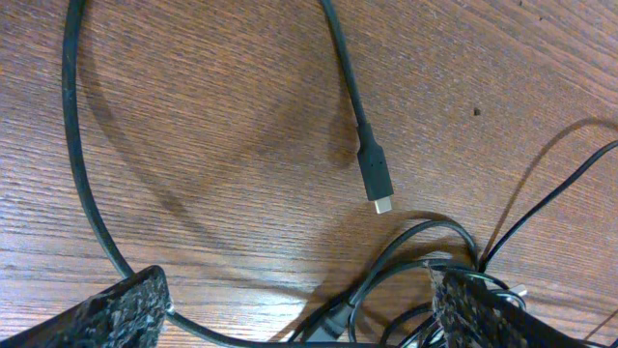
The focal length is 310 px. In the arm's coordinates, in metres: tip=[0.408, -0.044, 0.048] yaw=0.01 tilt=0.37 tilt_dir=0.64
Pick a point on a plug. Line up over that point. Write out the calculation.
Plug: at (372, 159)
Going straight down, the gripper lands at: (270, 218)
Offset right in the image ~ 0.048 m
Offset up in the image ~ 0.028 m
Image right, in the arm's axes = (cos(yaw), sin(yaw)) = (cos(0.01), sin(0.01)) = (1.000, 0.010)
Image up, in the arm's axes = (-sin(yaw), cos(yaw)) = (-0.010, 1.000)
Move = offset right * image right + offset up * image up = 0.048 * (1.000, 0.010) + 0.028 * (-0.010, 1.000) = (0.048, 0.028) m
New position = tip + move = (0.408, -0.044) + (0.048, 0.028) = (0.456, -0.016) m
Length of the move = sqrt(0.048**2 + 0.028**2) = 0.056 m
Already lined up (within 0.02 m)? 0.056 >= 0.02, so no
